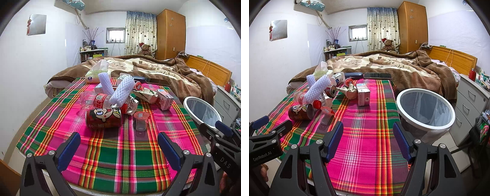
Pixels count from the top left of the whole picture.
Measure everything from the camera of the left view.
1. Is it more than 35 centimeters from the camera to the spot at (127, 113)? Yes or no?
No.
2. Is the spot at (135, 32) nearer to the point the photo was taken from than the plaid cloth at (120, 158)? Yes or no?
No.
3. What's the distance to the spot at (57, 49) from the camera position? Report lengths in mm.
1221 millimeters.
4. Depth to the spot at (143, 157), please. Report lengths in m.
0.170 meters.
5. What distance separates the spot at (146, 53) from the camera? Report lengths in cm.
228.9 centimeters.
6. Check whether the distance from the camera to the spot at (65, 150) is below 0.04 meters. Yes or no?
No.
